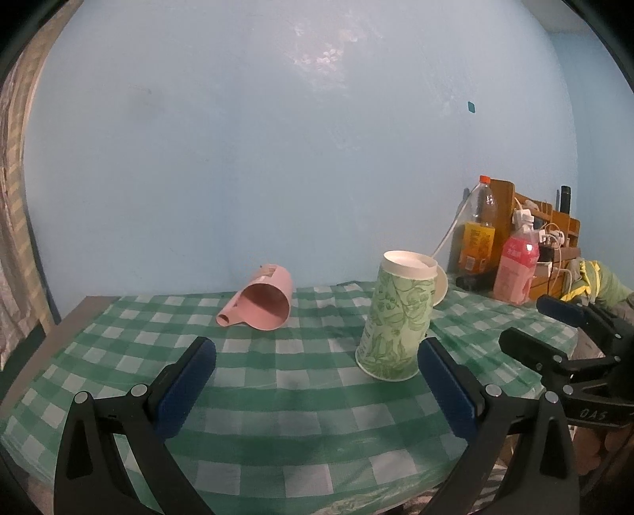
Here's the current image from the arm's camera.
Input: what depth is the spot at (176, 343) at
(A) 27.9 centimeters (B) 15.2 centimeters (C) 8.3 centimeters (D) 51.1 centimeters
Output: A
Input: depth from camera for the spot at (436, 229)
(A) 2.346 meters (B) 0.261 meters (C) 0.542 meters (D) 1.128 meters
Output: C
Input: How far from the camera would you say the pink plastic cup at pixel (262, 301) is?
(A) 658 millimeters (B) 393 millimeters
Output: B
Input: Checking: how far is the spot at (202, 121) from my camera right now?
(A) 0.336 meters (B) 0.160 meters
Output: A
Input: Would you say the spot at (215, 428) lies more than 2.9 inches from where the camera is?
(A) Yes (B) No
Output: A
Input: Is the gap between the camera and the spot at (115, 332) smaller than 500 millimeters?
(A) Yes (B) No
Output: A
